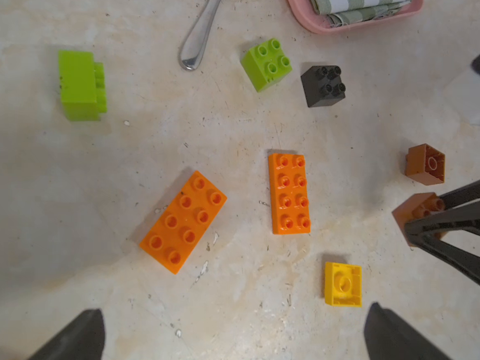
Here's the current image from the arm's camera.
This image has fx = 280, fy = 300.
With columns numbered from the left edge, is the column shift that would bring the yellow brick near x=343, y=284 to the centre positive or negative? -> negative
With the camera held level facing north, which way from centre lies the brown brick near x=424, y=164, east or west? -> east
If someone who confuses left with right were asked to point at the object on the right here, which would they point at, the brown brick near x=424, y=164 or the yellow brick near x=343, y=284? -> the yellow brick
